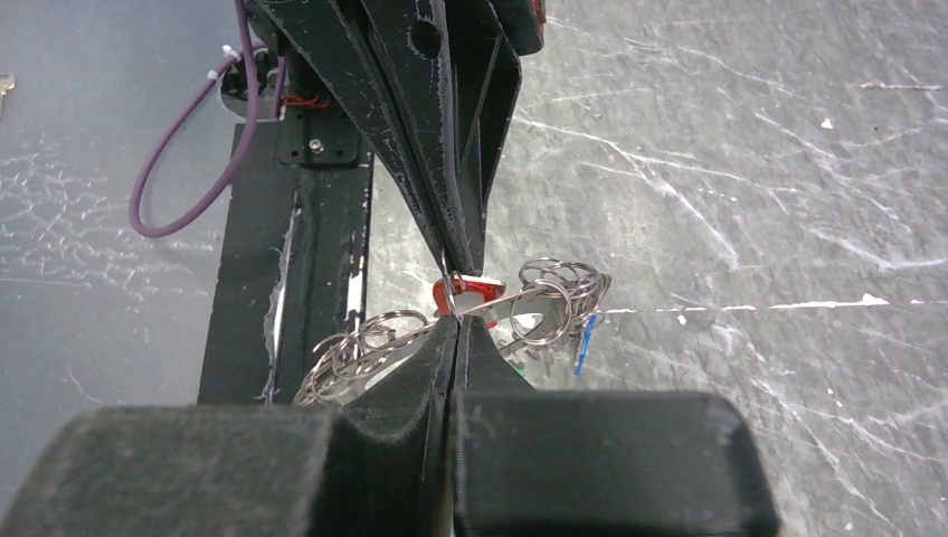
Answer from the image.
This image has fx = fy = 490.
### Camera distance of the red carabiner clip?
163 millimetres

